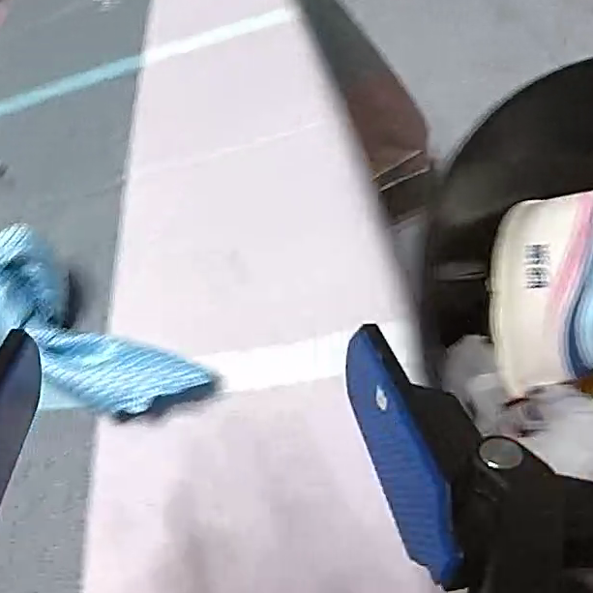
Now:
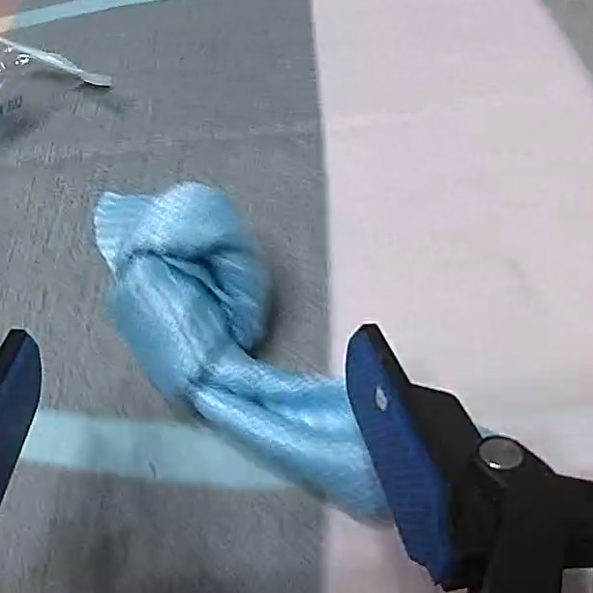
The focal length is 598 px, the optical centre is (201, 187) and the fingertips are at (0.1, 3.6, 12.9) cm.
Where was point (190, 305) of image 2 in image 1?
[5, 295]
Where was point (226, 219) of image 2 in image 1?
[31, 242]
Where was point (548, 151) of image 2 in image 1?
[284, 171]
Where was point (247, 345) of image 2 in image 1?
[48, 319]
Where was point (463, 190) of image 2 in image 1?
[212, 208]
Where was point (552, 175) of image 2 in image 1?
[282, 189]
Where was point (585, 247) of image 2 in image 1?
[295, 239]
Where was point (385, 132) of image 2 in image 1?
[170, 174]
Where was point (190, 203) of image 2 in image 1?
[10, 235]
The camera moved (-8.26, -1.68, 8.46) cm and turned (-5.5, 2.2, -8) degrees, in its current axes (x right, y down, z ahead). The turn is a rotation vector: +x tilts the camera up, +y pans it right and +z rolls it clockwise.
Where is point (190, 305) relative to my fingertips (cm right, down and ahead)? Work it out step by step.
Match in image 1: (5, 295)
Lens distortion: small
Without the rotation = (5, 295) rotated by (5.5, -2.2, 8) degrees = (-28, 208)
Disparity in x = -28 - 190 = -218 px
Pixels from centre = -28 - 201 = -229 px
Depth = (focal length * move right - pixels from centre * move ahead) / disparity = (598 * (-8.26) - (-229) * 8.46) / (-218) = (-4939.48 - (-1937.34)) / (-218) = -3002.14 / (-218) = 13.8 cm
Right of the camera = (x - centre x) * depth / focal length = (190 - 201) * 13.8 / 598 = -0.3 cm
Down from the camera = (y - centre y) * depth / focal length = (305 - 187) * 13.8 / 598 = 2.7 cm
Offset = (right, down, depth) - fingertips = (-0.3, 2.7, 13.8) - (0.1, 3.6, 12.9) = (-0.4, -0.9, 0.9) cm
Would the fingertips close on that exact spot? maybe
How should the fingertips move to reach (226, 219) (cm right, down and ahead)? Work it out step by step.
Match in image 1: (31, 242)
Lens distortion: small
Without the rotation = (31, 242) rotated by (5.5, -2.2, 8) degrees = (4, 159)
Disparity in x = 4 - 226 = -222 px
Pixels from centre = 4 - 201 = -197 px
Depth = (focal length * move right - pixels from centre * move ahead) / disparity = (598 * (-8.26) - (-197) * 8.46) / (-222) = (-4939.48 - (-1666.62)) / (-222) = -3272.86 / (-222) = 14.7 cm
Right of the camera = (x - centre x) * depth / focal length = (226 - 201) * 14.7 / 598 = 0.6 cm
Down from the camera = (y - centre y) * depth / focal length = (219 - 187) * 14.7 / 598 = 0.8 cm
Offset = (right, down, depth) - fingertips = (0.6, 0.8, 14.7) - (0.1, 3.6, 12.9) = (0.5, -2.8, 1.8) cm
Would the fingertips close on that exact spot? no
